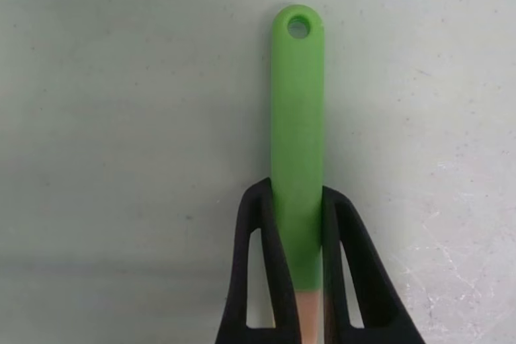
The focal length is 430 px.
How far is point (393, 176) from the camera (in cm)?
12.7
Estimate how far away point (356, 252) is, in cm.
10.5
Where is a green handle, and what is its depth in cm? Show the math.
Location: (296, 102)
Edge pixels: (297, 5), (297, 290)
Apparent size = 290 - 5 = 285 px
Actual size ~ 7.6 cm
Distance from the camera = focal length * actual size / apparent size = 430 * 7.6 / 285 = 11.5 cm
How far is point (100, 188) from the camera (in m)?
0.126
